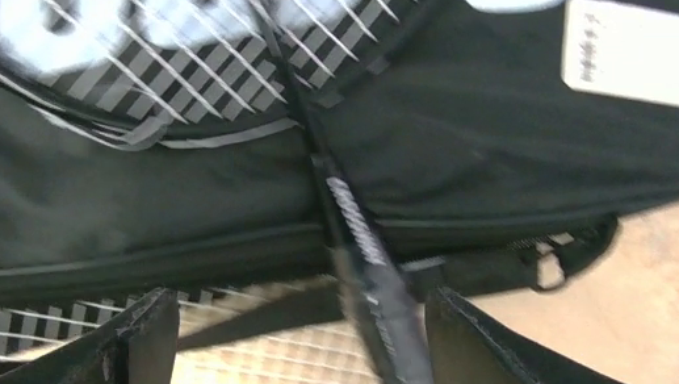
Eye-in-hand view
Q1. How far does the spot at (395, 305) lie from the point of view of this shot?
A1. The spot at (395, 305) sits about 196 millimetres away.

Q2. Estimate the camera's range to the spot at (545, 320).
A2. I'd estimate 278 millimetres.

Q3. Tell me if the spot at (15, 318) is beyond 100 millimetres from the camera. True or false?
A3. True

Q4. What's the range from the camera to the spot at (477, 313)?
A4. About 119 millimetres from the camera.

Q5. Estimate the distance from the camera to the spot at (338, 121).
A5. I'd estimate 205 millimetres.

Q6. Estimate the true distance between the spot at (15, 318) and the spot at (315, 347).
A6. Somewhere around 119 millimetres.

